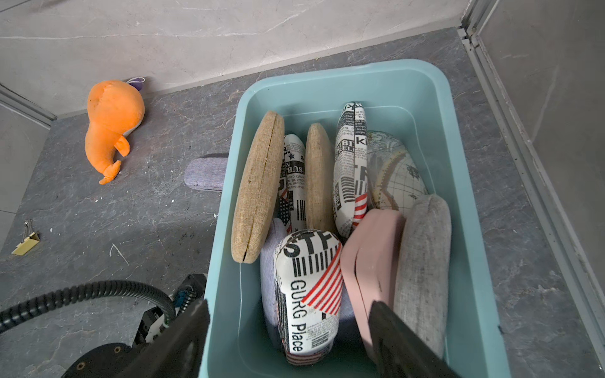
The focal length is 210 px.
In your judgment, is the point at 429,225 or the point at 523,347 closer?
the point at 429,225

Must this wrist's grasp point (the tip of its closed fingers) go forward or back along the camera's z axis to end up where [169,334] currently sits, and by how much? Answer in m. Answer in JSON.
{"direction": "back", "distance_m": 0.024}

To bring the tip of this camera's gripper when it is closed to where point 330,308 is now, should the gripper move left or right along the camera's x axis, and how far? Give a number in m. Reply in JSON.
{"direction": "right", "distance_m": 0.033}

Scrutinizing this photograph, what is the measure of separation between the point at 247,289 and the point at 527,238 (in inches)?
15.39

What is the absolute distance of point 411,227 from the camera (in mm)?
154

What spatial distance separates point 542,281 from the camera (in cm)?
28.1

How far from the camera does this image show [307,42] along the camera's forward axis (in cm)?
49.4

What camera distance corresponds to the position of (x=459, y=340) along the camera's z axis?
16.7 cm

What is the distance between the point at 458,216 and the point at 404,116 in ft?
0.475

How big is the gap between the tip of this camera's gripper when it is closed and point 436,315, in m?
0.116

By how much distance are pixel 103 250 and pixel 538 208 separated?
2.600ft

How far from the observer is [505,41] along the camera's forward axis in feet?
1.318

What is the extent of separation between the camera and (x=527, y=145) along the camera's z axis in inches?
14.81

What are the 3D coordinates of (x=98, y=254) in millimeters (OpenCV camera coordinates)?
(-411, 131, 453)

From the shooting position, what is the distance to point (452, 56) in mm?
417

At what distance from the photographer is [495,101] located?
0.378 metres

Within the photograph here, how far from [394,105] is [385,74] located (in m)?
0.046

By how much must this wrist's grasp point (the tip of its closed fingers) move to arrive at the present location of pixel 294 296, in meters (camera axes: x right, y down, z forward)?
(0.002, 0.028, 0.070)

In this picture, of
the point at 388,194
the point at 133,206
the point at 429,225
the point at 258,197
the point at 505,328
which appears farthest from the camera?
the point at 133,206

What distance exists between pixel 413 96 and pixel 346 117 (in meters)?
0.080

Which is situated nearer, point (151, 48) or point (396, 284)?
point (396, 284)

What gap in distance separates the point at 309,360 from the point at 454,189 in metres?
0.204

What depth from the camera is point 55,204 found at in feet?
1.750

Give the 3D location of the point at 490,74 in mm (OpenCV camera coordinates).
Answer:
(406, -217, 430)

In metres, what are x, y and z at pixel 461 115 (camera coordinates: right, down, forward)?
(0.303, -0.121, 0.375)

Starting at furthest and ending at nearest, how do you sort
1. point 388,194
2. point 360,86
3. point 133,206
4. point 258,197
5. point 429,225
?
point 133,206 > point 360,86 > point 388,194 > point 258,197 > point 429,225

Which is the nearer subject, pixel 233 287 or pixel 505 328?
pixel 233 287
